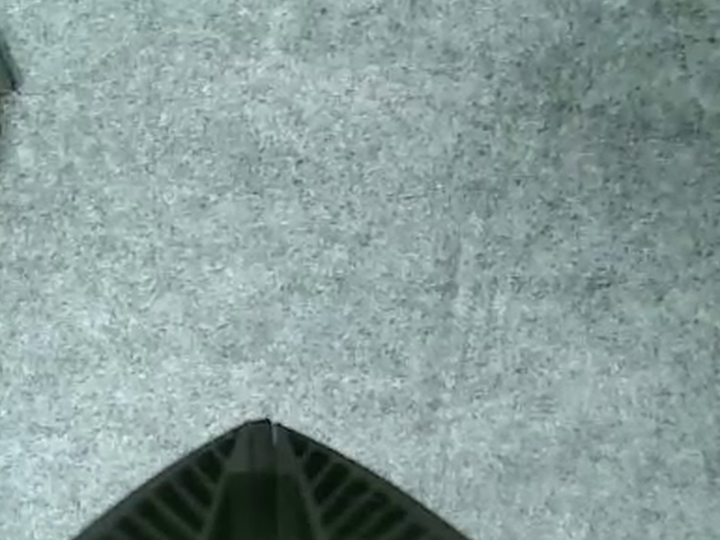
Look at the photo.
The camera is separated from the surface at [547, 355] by 25.3 cm.
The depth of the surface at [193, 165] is 26.0 cm.
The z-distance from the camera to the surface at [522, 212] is 25.1 cm.
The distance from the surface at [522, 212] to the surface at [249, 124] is 8.6 cm.
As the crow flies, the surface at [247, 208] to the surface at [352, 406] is 6.9 cm.
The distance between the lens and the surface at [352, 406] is 26.0 cm.
